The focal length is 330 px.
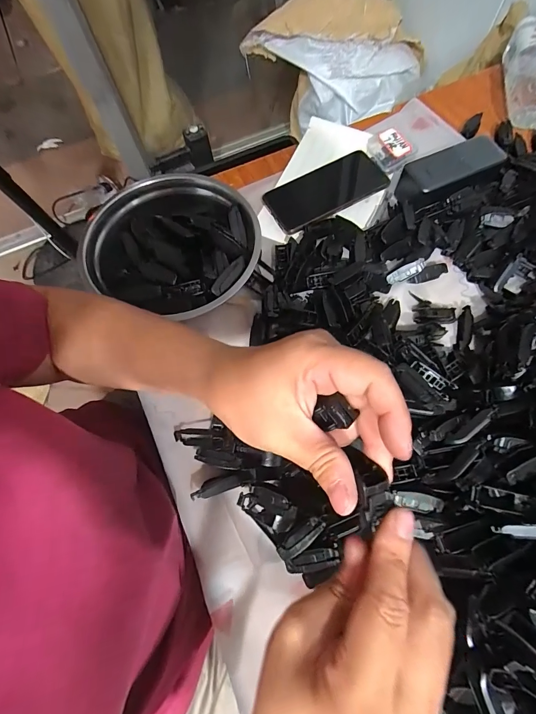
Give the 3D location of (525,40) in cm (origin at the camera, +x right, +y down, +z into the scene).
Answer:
(37.5, -46.0, 45.3)

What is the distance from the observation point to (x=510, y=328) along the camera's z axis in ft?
1.160

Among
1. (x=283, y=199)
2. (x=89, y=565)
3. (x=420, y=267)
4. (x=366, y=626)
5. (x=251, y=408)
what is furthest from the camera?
(x=283, y=199)

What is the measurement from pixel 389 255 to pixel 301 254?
10.7 centimetres

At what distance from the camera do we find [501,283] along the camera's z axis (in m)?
0.378

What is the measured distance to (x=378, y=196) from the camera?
0.454 meters

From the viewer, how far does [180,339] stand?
0.238 m

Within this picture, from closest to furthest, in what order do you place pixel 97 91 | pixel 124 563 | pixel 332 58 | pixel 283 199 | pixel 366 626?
pixel 366 626
pixel 124 563
pixel 283 199
pixel 332 58
pixel 97 91

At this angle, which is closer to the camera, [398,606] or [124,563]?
[398,606]

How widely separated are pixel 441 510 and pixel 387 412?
0.222 meters

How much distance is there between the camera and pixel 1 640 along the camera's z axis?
16.2 cm

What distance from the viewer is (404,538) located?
0.155m

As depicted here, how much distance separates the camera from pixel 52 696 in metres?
0.166

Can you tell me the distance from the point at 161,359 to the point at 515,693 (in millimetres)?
337

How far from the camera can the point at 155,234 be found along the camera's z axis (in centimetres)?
39.4

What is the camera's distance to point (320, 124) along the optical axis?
1.581 feet

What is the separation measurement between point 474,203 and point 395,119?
0.201 m

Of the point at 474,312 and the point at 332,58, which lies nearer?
the point at 474,312

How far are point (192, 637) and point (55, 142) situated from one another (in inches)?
65.68

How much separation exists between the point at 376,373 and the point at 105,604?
205mm

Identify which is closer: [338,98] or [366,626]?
[366,626]

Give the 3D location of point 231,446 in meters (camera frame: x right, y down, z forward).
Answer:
(-0.036, 0.090, 0.345)

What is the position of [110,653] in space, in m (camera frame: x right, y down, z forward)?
(-0.087, 0.165, 0.196)
